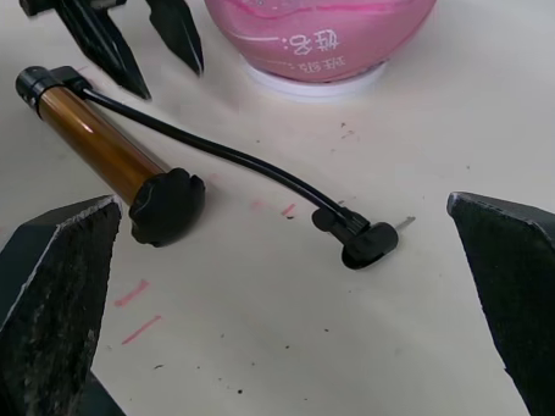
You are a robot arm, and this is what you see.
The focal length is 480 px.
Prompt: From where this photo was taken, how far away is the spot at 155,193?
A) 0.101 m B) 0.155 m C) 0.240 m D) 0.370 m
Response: C) 0.240 m

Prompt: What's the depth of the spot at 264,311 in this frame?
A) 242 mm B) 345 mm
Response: A) 242 mm

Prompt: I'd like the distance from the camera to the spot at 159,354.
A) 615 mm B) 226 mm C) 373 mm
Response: B) 226 mm

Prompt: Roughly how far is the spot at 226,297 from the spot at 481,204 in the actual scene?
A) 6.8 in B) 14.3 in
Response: A) 6.8 in

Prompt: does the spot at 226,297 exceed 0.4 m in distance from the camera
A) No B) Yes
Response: A) No

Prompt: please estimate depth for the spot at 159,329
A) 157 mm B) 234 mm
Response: B) 234 mm

